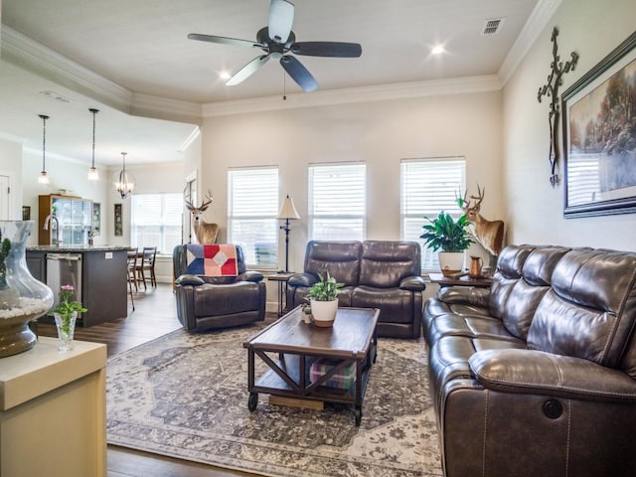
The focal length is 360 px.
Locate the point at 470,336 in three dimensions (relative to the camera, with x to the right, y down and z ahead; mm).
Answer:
(973, 624, 2270)

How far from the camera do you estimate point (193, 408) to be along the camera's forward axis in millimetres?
2326

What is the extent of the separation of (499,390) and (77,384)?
4.65 feet

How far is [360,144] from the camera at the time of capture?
4992 millimetres

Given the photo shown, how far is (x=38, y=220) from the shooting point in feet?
24.2

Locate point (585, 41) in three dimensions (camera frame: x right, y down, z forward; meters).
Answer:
(1.86, -1.37, 2.47)

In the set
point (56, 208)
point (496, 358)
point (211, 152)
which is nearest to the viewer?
point (496, 358)

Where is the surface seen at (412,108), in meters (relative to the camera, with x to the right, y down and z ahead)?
(1.28, -1.75, 4.81)

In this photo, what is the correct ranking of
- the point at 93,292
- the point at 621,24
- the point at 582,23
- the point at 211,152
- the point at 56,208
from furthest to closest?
the point at 56,208 > the point at 211,152 > the point at 93,292 > the point at 582,23 > the point at 621,24

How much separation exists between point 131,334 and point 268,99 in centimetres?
363

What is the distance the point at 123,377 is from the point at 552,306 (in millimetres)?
3030

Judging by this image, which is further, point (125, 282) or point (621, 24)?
point (125, 282)

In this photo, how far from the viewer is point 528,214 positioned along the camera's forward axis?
3.62 meters

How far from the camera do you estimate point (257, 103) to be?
209 inches

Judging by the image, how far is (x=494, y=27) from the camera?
136 inches

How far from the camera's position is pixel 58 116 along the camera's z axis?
5.35 meters

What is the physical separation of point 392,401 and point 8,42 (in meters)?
4.80

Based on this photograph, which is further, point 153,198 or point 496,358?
point 153,198

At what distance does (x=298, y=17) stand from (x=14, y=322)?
129 inches

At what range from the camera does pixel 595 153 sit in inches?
91.7

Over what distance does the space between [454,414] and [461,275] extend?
2.81 m

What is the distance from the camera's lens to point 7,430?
2.71 ft
